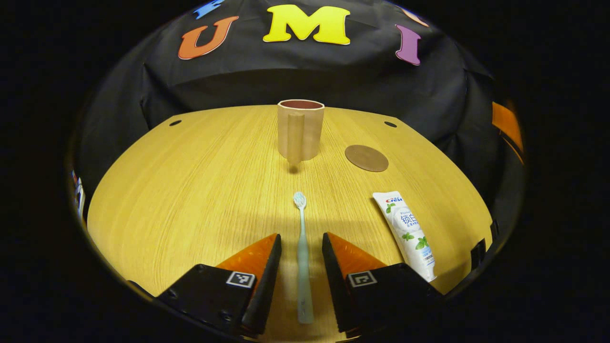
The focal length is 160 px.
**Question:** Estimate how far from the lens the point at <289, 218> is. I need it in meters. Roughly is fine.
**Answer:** 0.17 m, roughly.

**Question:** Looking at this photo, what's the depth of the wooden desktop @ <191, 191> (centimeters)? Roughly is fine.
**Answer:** 18 cm or so.

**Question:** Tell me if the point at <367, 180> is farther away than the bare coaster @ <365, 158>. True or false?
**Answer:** False.

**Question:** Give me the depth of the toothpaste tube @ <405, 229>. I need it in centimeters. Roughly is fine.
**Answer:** It's about 13 cm away.

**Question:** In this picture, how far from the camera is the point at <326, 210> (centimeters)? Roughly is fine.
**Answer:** About 18 cm.

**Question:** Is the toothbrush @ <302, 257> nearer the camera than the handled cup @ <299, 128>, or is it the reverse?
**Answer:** The toothbrush is closer to the camera.

